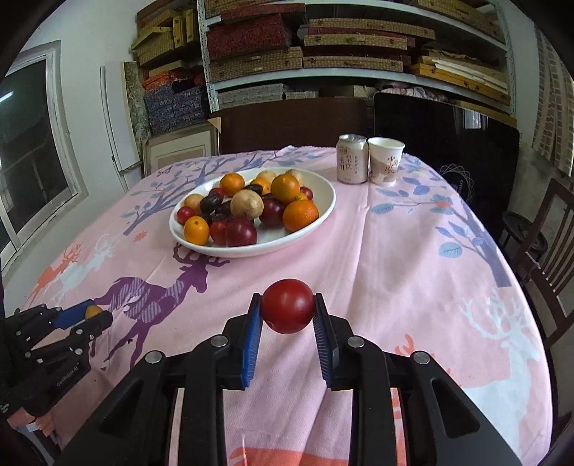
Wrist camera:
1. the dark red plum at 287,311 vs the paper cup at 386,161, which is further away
paper cup
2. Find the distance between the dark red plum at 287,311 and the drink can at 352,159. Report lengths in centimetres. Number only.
35.8
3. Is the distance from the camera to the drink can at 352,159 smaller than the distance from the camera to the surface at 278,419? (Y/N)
N
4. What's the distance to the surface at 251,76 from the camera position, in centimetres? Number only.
95.5
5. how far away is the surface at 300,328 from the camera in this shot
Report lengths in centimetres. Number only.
11.3
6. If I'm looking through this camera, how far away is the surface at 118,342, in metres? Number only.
0.178
